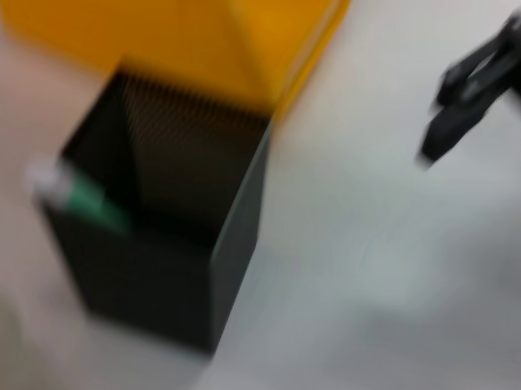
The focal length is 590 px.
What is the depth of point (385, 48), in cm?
41.9
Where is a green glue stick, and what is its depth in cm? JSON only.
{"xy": [62, 187], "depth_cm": 21.2}
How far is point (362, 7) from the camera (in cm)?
43.9
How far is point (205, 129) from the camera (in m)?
0.26
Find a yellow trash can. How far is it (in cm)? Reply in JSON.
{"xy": [237, 29], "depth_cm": 29.6}
